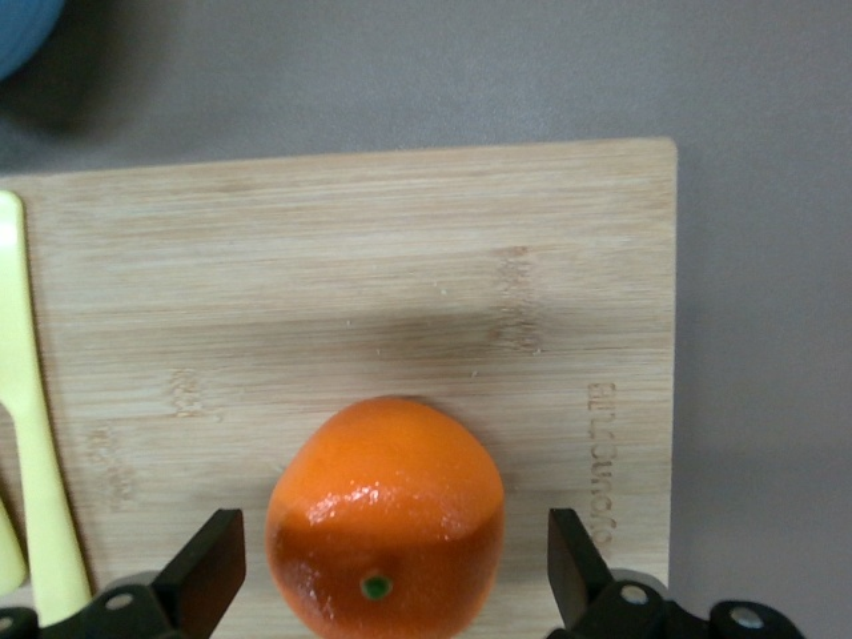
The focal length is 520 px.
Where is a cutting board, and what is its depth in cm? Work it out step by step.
Location: (222, 305)
Endpoints: (53, 415), (671, 383)
Size in pixels = sqrt((671 - 53)**2 + (415 - 383)**2) = 619 px
True size ~ 22.8 cm
Distance = focal length * true size / size in pixels = 520 * 22.8 / 619 = 19.2 cm
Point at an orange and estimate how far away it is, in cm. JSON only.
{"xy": [386, 513], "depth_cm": 13.9}
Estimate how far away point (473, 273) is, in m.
0.179
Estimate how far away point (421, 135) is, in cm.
18.4
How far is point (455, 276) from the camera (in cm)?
18.0
